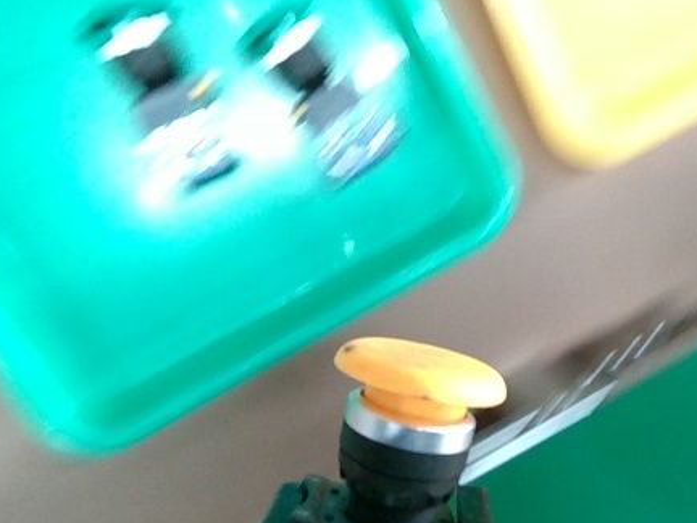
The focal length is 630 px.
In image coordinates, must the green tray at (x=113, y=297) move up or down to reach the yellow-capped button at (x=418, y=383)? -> down
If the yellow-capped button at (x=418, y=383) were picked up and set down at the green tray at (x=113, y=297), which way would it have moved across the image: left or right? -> left
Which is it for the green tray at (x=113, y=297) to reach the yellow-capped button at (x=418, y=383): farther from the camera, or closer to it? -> closer
